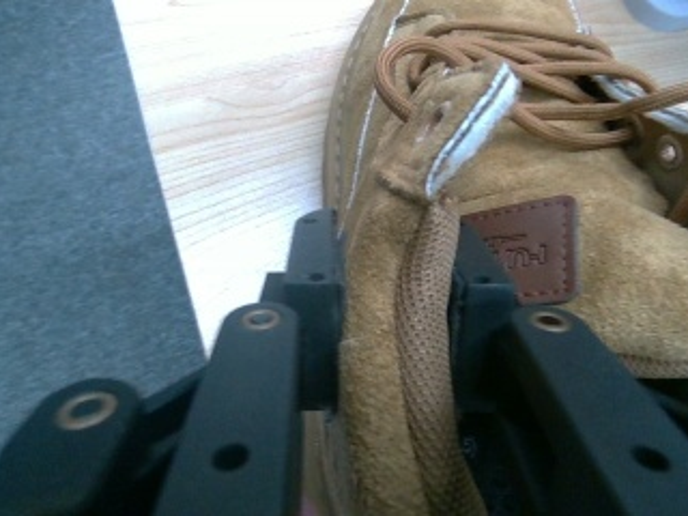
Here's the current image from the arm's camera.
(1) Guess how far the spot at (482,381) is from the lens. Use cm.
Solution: 8.2 centimetres
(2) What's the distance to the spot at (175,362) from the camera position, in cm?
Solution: 78.9 centimetres
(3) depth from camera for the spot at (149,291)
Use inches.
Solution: 32.1 inches
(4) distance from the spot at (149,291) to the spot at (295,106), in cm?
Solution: 67.5 centimetres
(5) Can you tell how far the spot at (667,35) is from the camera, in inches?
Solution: 10.7 inches
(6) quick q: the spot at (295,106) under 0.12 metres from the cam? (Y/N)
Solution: N
